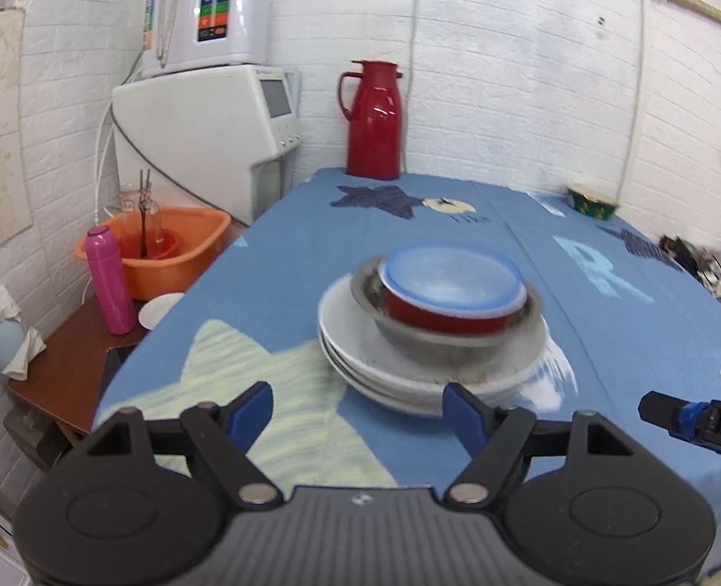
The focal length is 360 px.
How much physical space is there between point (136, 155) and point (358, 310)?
0.798 m

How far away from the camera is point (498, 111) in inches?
32.18

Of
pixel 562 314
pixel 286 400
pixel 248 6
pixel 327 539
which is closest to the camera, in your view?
pixel 327 539

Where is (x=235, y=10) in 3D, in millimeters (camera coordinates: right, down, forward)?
(-274, -616, 571)

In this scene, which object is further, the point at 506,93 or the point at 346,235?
the point at 506,93

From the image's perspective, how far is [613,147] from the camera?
0.797 meters

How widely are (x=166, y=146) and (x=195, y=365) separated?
68.1 cm

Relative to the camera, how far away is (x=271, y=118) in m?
0.703

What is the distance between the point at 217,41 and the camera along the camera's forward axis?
0.605m

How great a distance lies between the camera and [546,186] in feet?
2.947

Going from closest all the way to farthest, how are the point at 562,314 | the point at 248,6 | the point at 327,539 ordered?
the point at 327,539
the point at 562,314
the point at 248,6

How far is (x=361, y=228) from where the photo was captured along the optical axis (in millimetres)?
544

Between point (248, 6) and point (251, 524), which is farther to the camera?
point (248, 6)

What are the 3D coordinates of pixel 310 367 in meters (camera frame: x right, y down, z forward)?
(-0.040, 0.059, 0.283)

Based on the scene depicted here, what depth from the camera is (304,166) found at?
0.957 metres

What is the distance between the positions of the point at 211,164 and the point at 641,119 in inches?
46.83

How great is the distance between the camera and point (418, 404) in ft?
0.727

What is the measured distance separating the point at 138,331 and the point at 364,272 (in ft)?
1.677

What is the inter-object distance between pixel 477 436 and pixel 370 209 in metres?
0.558

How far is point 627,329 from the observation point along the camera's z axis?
34.8 cm

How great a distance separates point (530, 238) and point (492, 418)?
1.781 ft

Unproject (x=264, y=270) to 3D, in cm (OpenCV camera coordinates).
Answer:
(-11.3, -2.7, 41.6)

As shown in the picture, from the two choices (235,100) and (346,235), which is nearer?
(346,235)
